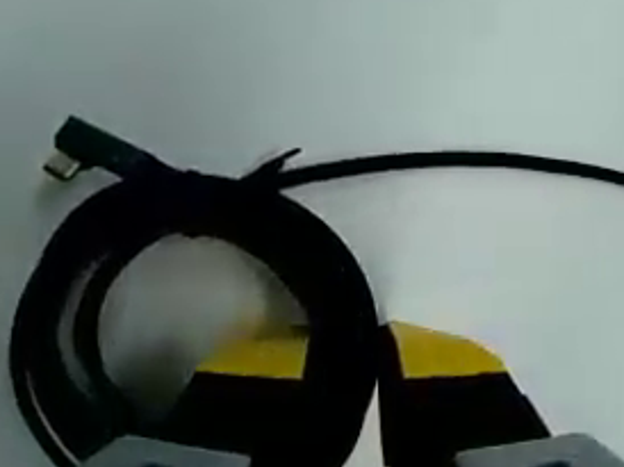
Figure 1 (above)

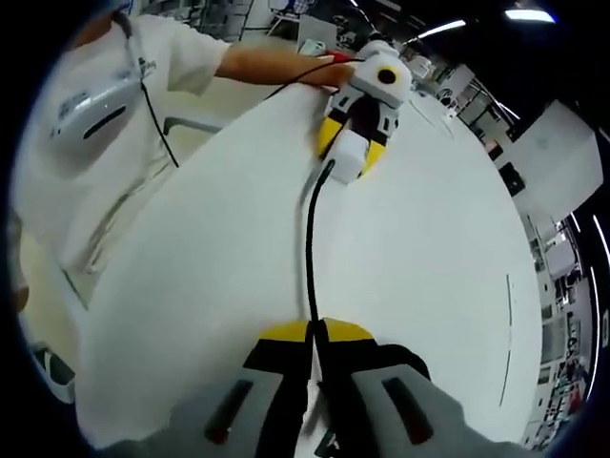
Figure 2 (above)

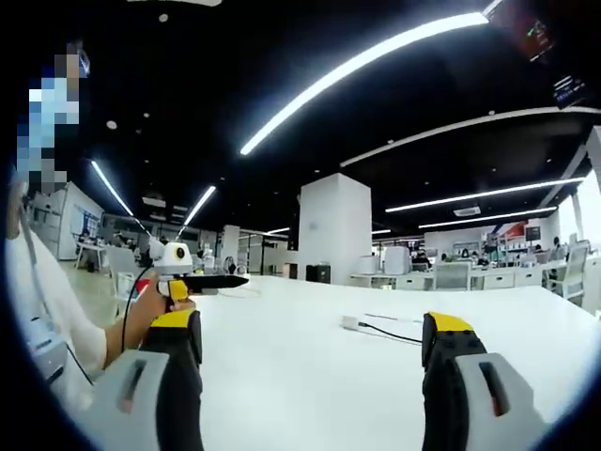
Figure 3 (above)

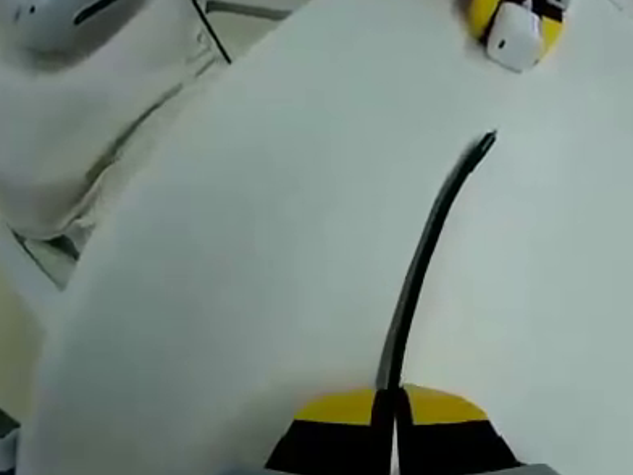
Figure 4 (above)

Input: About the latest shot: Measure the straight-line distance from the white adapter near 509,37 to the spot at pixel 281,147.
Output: 7.3in
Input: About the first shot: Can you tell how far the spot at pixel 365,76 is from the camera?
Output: 4.9in
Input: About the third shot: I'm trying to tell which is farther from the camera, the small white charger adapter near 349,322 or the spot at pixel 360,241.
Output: the spot at pixel 360,241
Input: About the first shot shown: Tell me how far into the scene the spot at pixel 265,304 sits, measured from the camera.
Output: 5.0in
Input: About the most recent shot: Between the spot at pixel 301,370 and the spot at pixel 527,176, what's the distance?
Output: 6.3in
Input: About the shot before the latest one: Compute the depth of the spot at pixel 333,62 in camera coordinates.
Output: 59.1in
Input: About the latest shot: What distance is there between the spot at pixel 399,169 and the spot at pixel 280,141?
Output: 2.4in
